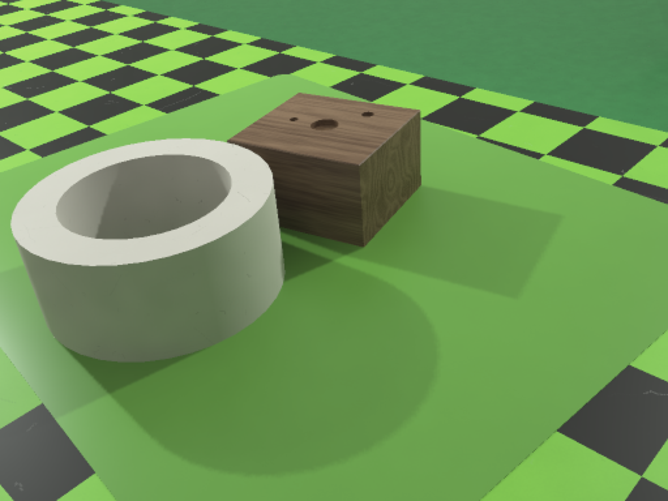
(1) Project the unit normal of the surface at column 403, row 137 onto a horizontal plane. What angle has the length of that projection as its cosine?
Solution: 0 deg
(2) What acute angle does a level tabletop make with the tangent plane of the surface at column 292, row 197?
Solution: 90 deg
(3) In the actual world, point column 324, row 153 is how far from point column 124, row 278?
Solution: 12 centimetres
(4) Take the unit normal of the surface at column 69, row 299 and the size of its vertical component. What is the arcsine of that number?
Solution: 0 deg
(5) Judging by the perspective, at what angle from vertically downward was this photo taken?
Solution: 57 deg
